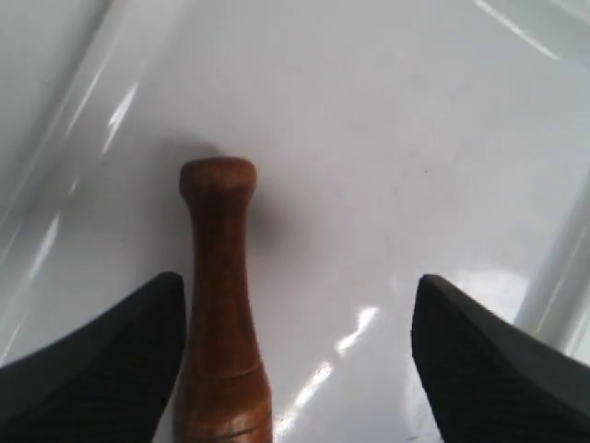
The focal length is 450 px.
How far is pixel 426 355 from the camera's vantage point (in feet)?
0.336

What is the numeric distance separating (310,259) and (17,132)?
11.3 centimetres

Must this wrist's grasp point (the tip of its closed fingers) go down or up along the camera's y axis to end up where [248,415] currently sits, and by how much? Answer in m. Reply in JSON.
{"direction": "down", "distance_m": 0.025}

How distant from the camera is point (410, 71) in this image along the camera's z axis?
0.173 m

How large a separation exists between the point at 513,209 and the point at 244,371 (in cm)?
11.9

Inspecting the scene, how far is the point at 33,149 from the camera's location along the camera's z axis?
6.34 inches

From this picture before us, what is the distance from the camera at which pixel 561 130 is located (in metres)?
0.179

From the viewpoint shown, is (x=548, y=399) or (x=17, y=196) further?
(x=17, y=196)

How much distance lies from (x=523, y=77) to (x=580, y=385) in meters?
0.141

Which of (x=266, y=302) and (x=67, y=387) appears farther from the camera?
(x=266, y=302)

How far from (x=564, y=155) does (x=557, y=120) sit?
0.014m

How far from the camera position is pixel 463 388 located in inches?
3.25

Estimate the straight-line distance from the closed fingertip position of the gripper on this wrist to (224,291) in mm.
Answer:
29

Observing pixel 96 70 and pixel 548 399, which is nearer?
pixel 548 399

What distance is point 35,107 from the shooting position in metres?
0.161

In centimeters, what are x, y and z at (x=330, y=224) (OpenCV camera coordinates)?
(1.4, 0.8, 17.1)

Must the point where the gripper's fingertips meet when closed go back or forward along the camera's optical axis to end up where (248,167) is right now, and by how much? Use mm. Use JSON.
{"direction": "forward", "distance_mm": 28}

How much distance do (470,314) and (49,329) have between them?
14.2 cm

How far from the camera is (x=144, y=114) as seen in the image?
164 mm

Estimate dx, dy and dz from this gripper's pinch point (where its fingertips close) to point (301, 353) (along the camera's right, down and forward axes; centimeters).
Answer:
(0.1, 2.3, 5.1)

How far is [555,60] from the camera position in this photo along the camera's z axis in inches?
7.01

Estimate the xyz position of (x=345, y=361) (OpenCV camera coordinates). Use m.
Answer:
(0.019, 0.060, 0.173)

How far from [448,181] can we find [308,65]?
6.9 centimetres

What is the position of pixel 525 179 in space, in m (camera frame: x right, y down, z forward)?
(0.090, -0.009, 0.178)

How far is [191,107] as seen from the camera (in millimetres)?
165

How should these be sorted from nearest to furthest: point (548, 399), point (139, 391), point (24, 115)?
1. point (548, 399)
2. point (139, 391)
3. point (24, 115)

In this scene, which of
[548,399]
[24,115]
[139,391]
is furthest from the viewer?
[24,115]
